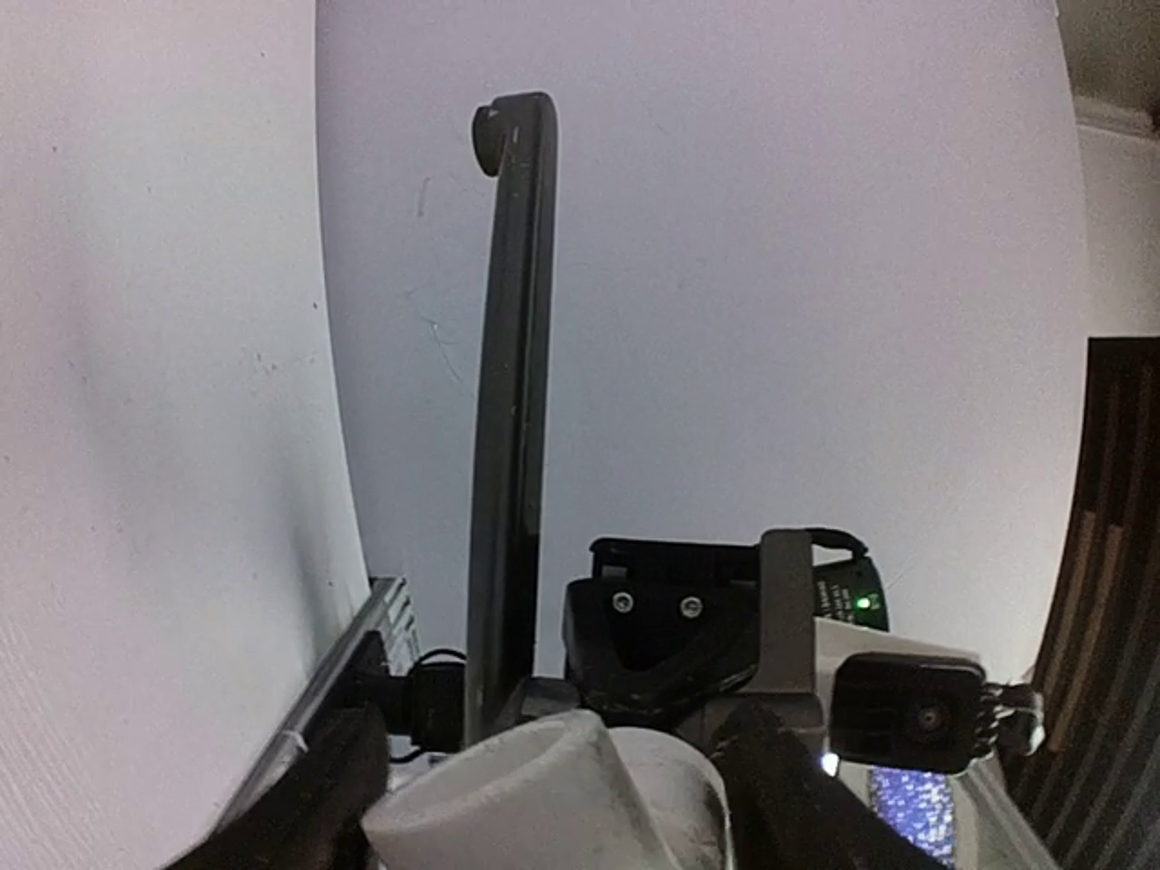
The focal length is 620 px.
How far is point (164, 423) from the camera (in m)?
0.344
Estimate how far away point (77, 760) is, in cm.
21.9
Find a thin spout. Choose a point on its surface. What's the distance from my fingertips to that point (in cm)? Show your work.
Where the fingertips would meet: pixel (566, 736), depth ≈ 9.4 cm
Thin spout: pixel (510, 401), depth ≈ 14.7 cm
Ahead = object depth − fingertip depth = 14.7 − 9.4 = 5.3 cm
Right of the fingertips ≈ -1.3 cm
Down from the fingertips ≈ -5.7 cm
Distance = √(ahead² + right² + down²) = √(5.3² + (-1.3)² + (-5.7)²) = 7.9 cm
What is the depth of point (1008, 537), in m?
0.682
